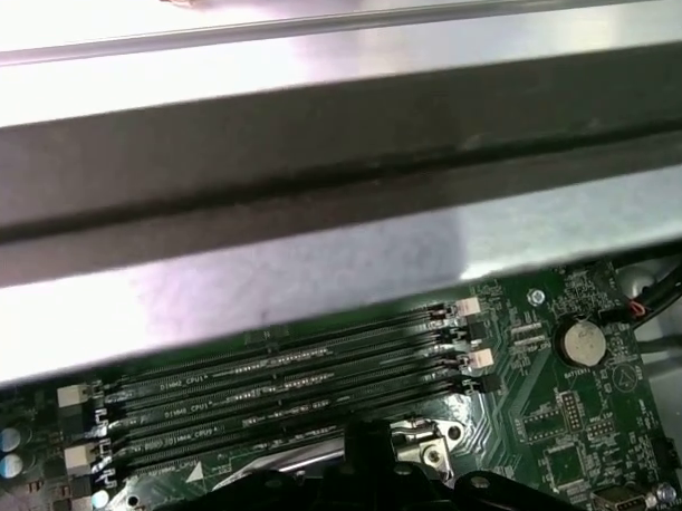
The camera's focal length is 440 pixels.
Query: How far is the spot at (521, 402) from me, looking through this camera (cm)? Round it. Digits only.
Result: 19
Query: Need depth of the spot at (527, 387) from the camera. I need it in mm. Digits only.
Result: 191
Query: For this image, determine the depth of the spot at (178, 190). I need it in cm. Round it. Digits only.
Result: 3
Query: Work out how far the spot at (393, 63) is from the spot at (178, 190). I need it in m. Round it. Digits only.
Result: 0.23
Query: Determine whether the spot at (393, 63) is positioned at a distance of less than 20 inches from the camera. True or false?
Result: True
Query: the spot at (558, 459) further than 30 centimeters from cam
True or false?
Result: False
